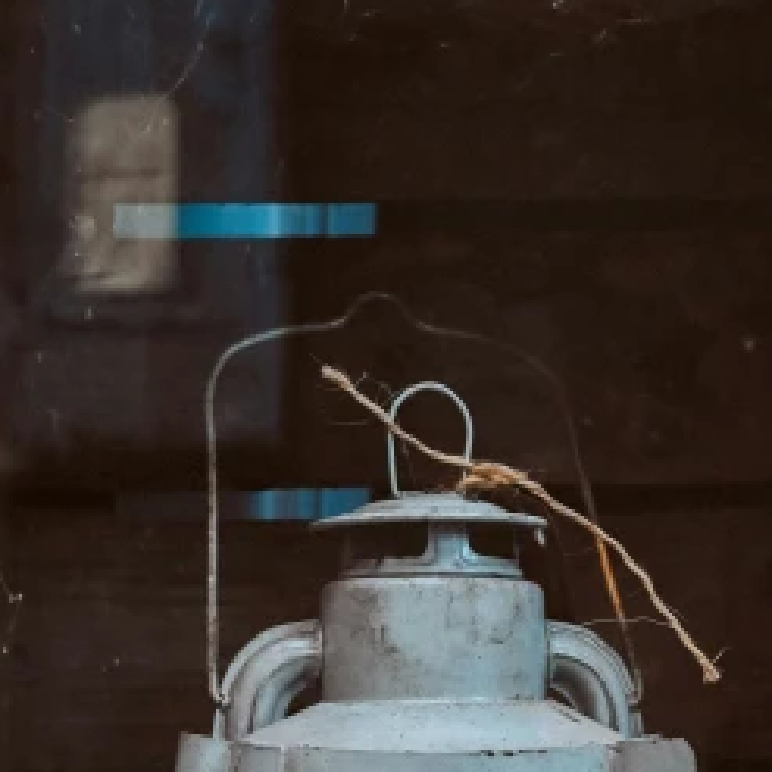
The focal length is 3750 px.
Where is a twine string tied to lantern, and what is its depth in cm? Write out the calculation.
Position in the image: (539, 492)
Edge pixels: (326, 367), (723, 676)
Size in pixels = sqrt((723 - 326)**2 + (676 - 367)**2) = 503 px
True size ~ 15.1 cm
Distance = focal length * true size / size in pixels = 3750 * 15.1 / 503 = 112.6 cm
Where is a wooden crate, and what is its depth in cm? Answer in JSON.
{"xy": [554, 189], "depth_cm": 124.7}
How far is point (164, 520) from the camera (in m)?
1.25
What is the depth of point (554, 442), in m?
1.25
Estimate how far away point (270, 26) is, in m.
1.23
